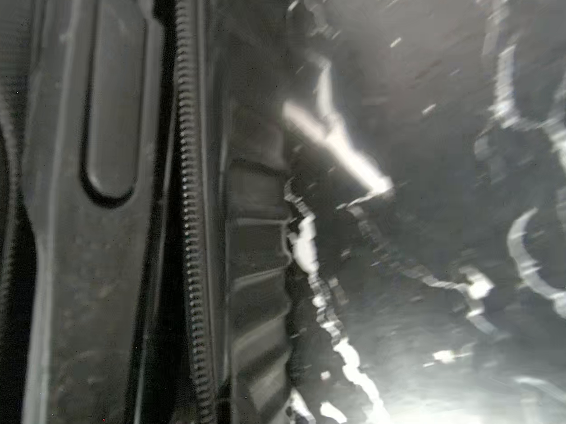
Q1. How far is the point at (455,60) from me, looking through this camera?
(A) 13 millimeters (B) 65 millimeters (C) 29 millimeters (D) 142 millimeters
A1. D

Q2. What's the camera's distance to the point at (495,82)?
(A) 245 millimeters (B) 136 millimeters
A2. B

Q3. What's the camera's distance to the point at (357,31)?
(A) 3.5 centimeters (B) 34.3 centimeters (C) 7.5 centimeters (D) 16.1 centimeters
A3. D

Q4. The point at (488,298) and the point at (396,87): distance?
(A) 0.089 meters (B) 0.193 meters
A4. A

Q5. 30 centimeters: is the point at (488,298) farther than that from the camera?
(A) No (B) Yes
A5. A

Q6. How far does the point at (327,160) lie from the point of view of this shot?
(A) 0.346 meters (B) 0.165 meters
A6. B

